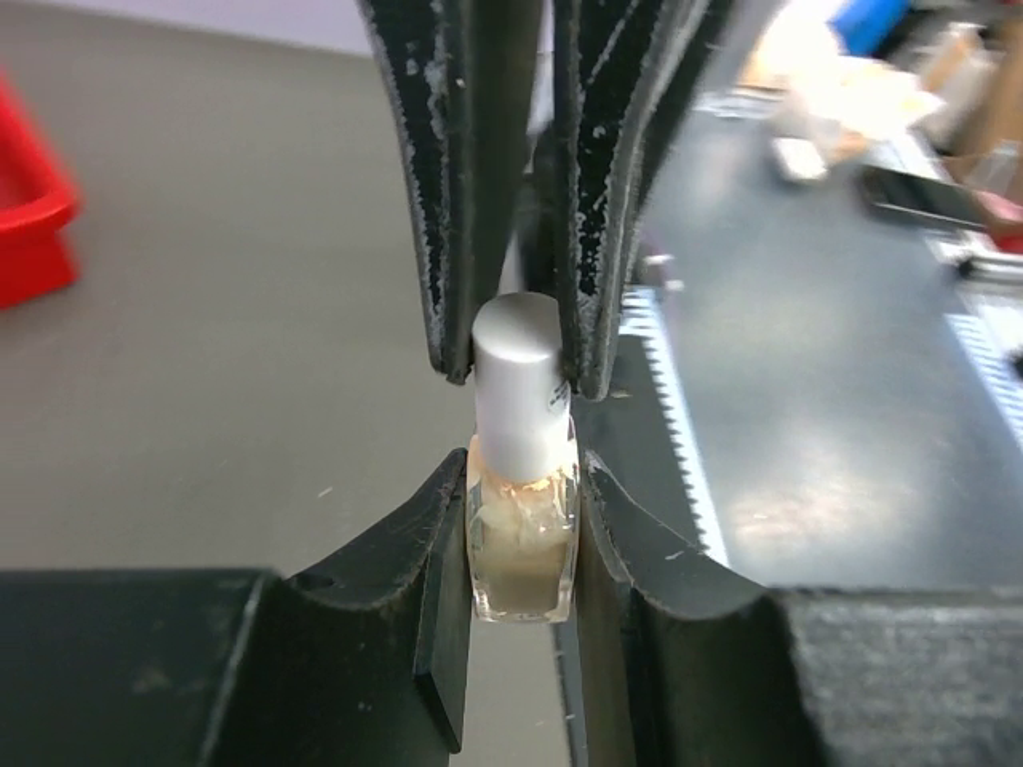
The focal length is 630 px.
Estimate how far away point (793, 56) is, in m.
0.74
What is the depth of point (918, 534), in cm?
47.9
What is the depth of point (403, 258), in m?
0.49
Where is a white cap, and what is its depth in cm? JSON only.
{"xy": [517, 328], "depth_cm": 9.3}
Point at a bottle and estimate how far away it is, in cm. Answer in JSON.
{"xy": [523, 454], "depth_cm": 10.4}
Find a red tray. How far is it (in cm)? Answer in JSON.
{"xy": [37, 192], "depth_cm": 38.0}
